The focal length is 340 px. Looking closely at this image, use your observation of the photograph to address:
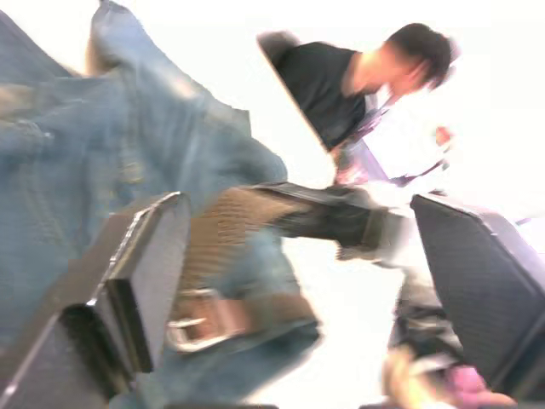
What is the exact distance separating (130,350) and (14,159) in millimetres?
174

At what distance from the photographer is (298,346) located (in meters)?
0.30

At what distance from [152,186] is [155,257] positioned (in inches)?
8.51

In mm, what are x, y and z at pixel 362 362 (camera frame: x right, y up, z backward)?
(114, -199, -417)

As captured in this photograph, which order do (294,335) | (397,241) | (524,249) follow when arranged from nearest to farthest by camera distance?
1. (524,249)
2. (397,241)
3. (294,335)

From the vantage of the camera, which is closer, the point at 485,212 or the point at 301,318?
the point at 485,212

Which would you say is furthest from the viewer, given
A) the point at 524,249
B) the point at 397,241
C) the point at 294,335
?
the point at 294,335

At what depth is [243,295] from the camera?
0.30 metres

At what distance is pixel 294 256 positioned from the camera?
1.363 feet

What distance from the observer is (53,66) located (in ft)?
0.89

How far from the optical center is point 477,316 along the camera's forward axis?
0.07 metres

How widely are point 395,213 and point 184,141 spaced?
21.0cm

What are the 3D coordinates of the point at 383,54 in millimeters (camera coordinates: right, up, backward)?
(330, 442, -976)

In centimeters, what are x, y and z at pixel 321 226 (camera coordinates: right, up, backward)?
(3.7, -1.7, -25.2)

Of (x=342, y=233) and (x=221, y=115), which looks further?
(x=221, y=115)

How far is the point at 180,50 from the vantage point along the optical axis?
1.570 ft

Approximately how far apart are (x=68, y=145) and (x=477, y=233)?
23.6 centimetres

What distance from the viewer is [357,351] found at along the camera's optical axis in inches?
16.59

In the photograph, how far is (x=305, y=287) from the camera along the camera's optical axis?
0.40 metres

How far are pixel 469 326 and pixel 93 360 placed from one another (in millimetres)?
81

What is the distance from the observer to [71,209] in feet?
0.68

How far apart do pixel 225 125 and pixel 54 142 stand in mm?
202

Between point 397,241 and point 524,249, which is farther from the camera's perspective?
point 397,241
